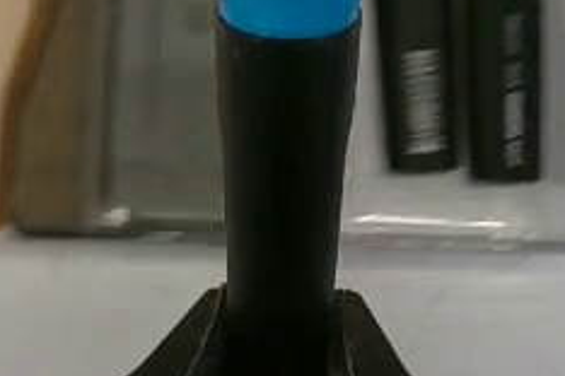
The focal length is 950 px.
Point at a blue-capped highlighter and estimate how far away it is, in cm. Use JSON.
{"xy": [288, 22], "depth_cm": 9.7}
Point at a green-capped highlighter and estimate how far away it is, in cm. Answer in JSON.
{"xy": [503, 22], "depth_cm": 29.8}
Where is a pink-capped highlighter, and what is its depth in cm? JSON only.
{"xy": [411, 22], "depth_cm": 30.1}
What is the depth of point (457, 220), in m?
0.31
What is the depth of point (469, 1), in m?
0.30
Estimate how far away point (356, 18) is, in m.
0.10
